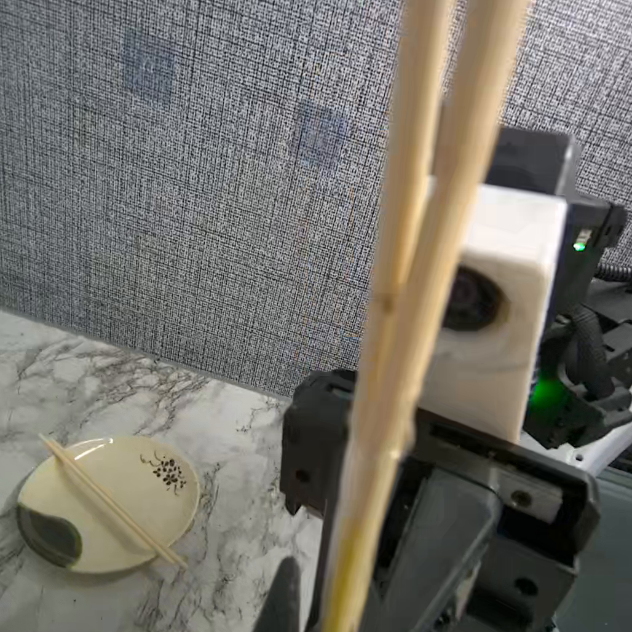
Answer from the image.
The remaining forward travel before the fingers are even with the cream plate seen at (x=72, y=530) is 6.8 inches.
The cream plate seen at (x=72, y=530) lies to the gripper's left.
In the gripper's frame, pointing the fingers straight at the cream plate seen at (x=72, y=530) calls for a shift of 7.7 inches to the left and 7.5 inches down.
